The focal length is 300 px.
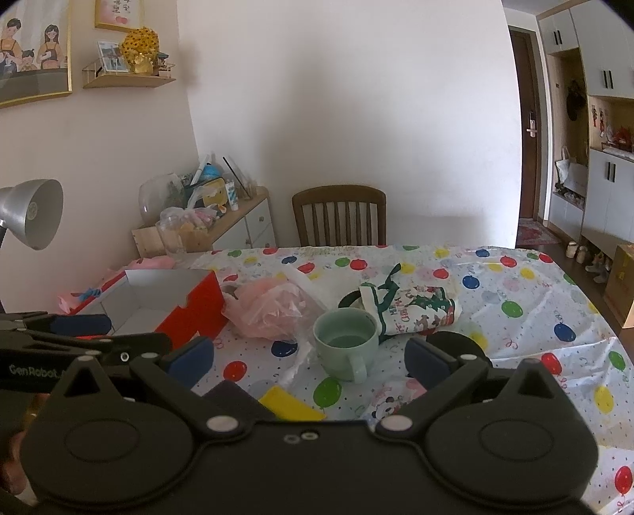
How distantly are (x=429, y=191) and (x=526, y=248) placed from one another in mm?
1497

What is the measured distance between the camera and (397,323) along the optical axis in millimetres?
424

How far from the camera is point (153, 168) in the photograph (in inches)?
41.03

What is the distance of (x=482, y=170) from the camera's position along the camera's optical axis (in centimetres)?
114.5

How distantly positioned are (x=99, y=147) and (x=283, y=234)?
3.188 ft

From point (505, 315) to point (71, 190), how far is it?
3.775 feet

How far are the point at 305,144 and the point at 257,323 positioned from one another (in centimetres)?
107.7

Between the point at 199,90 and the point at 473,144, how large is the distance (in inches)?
52.27

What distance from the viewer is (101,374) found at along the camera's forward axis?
2.79 inches

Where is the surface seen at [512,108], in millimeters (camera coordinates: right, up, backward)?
(910, 731, -960)

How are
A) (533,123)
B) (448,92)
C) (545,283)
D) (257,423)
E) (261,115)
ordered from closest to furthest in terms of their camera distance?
(257,423) → (545,283) → (448,92) → (261,115) → (533,123)

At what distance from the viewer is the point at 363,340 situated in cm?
40.1

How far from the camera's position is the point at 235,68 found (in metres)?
1.122

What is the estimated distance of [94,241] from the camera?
76.8cm

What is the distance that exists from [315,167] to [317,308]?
99.6 cm

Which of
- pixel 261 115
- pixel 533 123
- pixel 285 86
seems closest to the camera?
pixel 285 86

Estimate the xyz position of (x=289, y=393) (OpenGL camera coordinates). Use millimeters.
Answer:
(-30, -167, -373)

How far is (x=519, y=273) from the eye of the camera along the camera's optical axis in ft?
1.735

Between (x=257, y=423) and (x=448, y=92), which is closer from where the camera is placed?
(x=257, y=423)

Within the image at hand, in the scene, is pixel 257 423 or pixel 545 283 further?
pixel 545 283

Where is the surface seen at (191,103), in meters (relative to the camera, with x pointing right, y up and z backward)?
(-0.607, 0.837, -1.229)

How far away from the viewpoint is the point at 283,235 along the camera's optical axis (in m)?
1.497
